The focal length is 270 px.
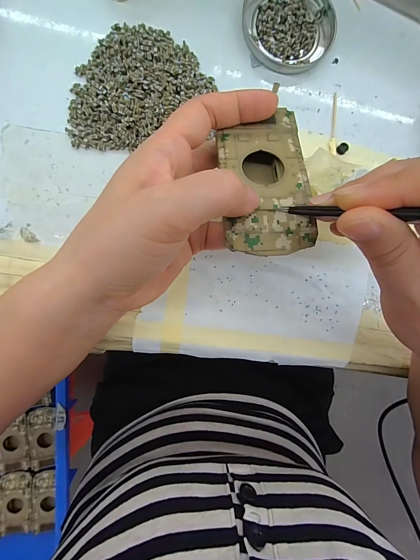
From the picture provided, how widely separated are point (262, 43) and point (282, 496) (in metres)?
0.358

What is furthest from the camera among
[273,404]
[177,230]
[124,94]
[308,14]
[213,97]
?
[273,404]

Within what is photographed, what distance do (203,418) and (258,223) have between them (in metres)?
0.230

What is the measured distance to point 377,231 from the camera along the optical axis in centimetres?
9.8

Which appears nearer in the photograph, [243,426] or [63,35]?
[63,35]

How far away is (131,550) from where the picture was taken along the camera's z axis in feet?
0.502

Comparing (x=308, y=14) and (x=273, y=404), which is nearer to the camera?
(x=308, y=14)

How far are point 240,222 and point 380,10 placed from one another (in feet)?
0.896

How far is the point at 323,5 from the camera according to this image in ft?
0.738

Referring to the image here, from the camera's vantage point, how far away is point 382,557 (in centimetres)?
16.2

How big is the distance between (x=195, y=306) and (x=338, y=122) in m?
0.205

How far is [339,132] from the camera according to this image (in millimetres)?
231

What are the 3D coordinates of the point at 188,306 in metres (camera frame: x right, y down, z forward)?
(-0.017, 0.022, 0.213)

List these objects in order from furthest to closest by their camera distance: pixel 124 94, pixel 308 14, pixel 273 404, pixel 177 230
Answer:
pixel 273 404 → pixel 308 14 → pixel 124 94 → pixel 177 230

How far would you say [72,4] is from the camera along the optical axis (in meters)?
0.220

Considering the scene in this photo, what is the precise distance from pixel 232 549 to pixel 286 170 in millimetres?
231

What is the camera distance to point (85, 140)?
204mm

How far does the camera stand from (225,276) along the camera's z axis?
21.8 cm

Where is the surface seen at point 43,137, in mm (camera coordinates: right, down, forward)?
(-125, -107, 205)

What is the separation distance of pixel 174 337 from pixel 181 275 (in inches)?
1.97

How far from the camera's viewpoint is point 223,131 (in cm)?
15.9

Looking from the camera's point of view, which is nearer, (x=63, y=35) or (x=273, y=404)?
(x=63, y=35)

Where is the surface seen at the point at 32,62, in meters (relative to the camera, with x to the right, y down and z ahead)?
(-0.137, -0.169, 0.211)
